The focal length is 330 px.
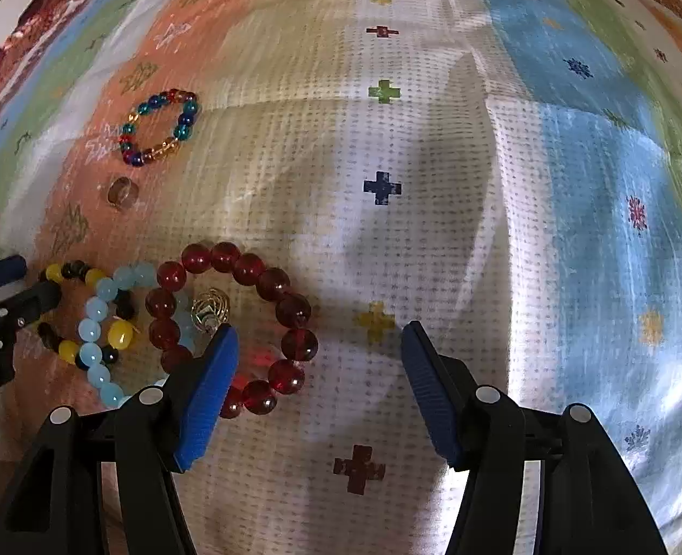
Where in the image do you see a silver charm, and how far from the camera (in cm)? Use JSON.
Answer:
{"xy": [210, 311], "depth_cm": 13.4}

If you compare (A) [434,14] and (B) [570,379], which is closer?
(B) [570,379]

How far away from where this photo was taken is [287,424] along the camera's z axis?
117 mm

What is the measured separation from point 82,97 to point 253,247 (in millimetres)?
255

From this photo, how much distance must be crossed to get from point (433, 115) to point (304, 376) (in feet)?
0.44

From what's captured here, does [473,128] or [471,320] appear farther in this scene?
[473,128]

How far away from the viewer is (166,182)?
0.16 m

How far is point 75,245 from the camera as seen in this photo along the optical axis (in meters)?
0.15

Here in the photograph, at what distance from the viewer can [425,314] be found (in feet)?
0.40

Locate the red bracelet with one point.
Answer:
(273, 284)

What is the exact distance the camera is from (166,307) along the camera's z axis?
0.12 m

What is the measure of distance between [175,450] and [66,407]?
36 mm

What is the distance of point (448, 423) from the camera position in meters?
0.07

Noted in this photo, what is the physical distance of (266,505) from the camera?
0.11 m

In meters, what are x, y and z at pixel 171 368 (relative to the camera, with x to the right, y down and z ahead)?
(-0.066, 0.037, 0.115)

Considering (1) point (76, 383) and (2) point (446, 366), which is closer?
(2) point (446, 366)

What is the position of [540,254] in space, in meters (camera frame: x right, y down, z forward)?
(0.084, -0.008, 0.122)

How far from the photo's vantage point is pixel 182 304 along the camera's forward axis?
0.14 metres

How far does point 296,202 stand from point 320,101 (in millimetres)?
62
